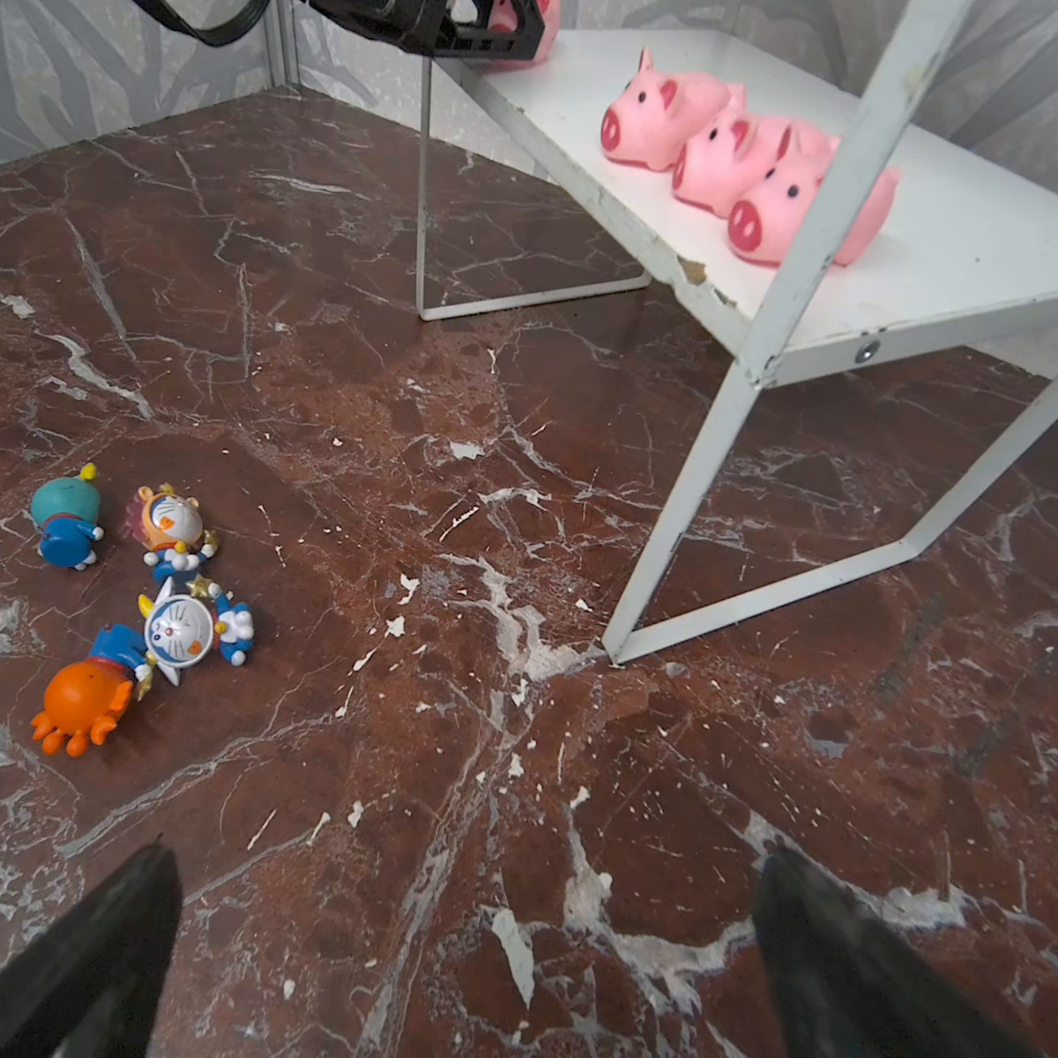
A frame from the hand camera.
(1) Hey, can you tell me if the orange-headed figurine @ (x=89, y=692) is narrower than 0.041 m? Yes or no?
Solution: yes
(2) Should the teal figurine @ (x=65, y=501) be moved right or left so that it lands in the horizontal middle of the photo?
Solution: right
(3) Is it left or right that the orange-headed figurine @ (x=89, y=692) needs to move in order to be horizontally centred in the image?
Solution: right
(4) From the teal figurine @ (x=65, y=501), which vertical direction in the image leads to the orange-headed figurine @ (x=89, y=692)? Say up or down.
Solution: down
